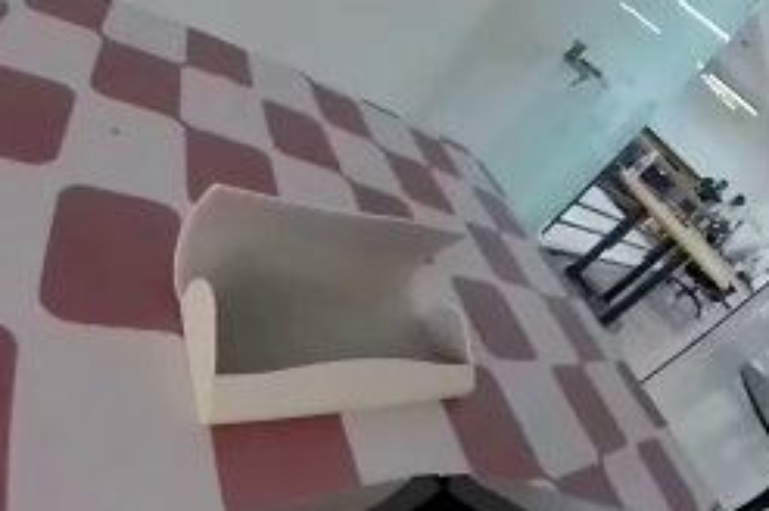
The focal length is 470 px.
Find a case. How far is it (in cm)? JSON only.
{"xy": [316, 300], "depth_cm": 25.6}
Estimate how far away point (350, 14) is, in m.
1.052
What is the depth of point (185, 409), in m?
0.168
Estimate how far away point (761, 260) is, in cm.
342.8
